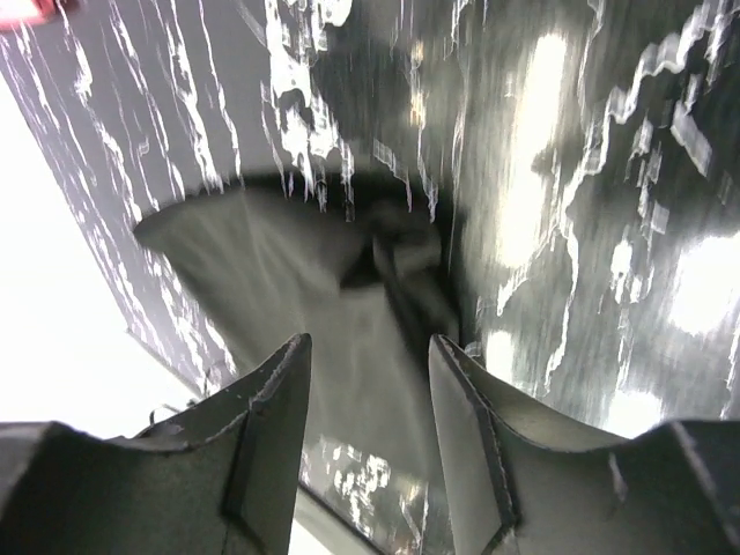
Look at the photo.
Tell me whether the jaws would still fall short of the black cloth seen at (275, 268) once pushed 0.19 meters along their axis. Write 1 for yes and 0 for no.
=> 0
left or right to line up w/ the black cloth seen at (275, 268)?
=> left
